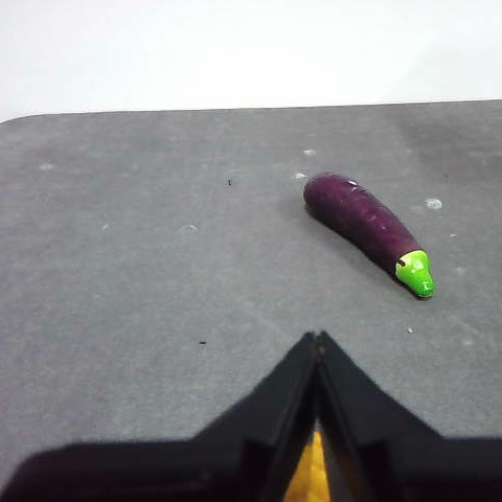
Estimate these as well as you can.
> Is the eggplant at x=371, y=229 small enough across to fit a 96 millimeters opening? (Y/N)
Y
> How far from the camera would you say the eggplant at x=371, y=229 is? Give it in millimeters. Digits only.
365
